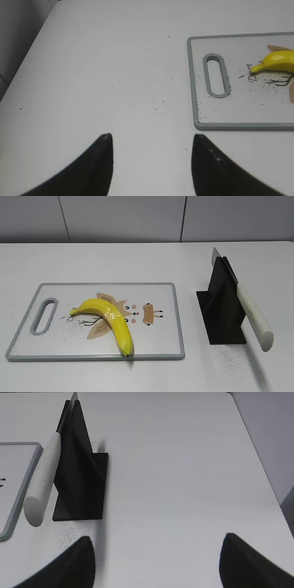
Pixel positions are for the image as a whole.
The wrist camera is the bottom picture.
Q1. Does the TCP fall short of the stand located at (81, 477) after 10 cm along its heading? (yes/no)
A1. Yes.

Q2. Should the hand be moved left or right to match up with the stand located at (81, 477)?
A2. Aligning the TCP with the stand located at (81, 477) requires a shift to the left.

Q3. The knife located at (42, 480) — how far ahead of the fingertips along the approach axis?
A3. For the fingertips to be even with the knife located at (42, 480), the arm must advance 14.8 cm.

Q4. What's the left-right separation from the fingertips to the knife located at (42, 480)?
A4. The TCP must translate sideways to align with the knife located at (42, 480), by 11.8 cm left.

